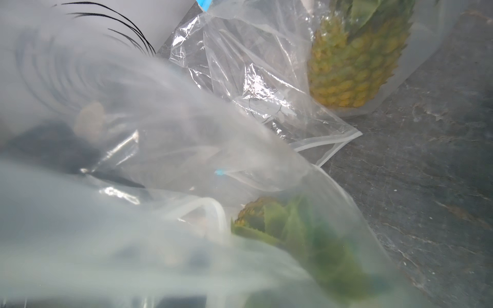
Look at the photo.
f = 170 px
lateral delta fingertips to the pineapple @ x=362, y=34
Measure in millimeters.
117mm right

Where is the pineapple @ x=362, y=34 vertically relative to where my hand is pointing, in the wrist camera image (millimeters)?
110mm up

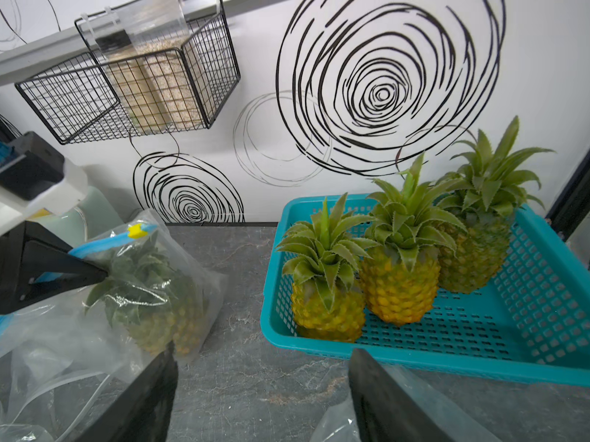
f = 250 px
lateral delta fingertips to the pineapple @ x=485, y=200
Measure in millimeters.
244mm right

